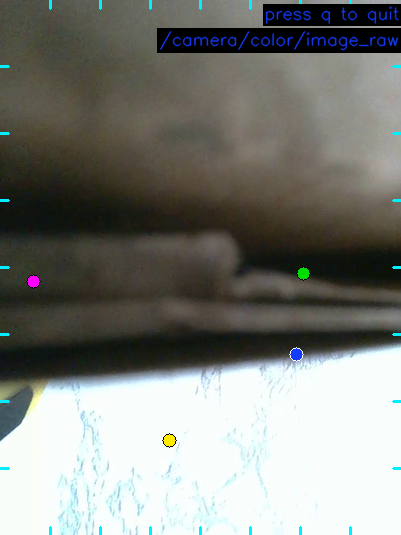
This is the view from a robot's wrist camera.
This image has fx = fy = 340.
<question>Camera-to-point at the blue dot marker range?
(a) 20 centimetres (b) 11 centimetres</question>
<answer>(a)</answer>
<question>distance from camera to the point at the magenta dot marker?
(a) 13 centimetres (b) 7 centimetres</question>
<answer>(b)</answer>
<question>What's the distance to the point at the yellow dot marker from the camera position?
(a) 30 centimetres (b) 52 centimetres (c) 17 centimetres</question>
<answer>(c)</answer>
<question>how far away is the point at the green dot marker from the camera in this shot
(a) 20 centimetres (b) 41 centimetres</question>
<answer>(a)</answer>
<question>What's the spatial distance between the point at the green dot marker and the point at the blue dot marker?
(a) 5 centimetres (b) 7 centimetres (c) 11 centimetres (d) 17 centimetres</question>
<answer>(a)</answer>
